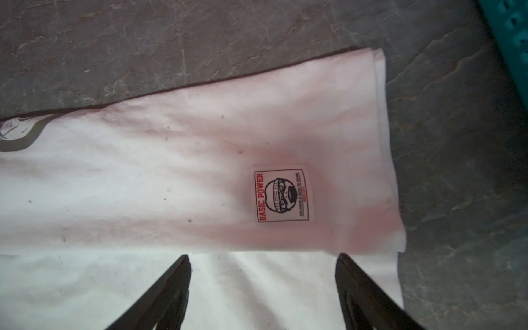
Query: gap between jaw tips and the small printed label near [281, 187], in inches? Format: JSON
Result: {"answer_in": 2.0}
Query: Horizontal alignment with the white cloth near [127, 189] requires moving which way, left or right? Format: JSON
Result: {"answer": "left"}
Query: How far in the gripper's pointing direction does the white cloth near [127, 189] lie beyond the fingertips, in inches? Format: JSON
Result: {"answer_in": 2.4}
